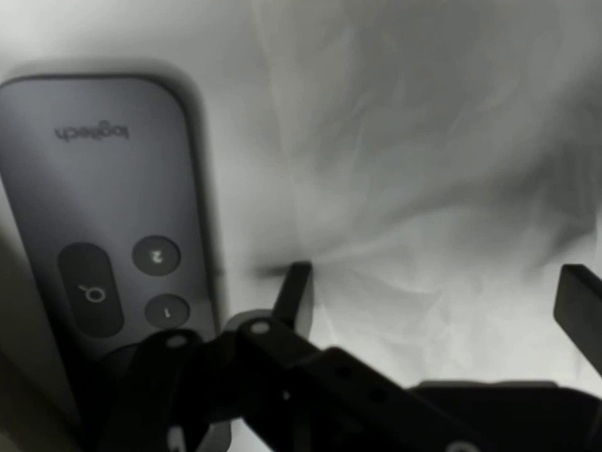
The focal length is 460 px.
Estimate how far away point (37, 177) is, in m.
0.117
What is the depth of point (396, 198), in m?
0.152
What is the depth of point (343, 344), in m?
0.173
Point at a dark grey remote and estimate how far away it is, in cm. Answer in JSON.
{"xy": [104, 188], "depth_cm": 12.2}
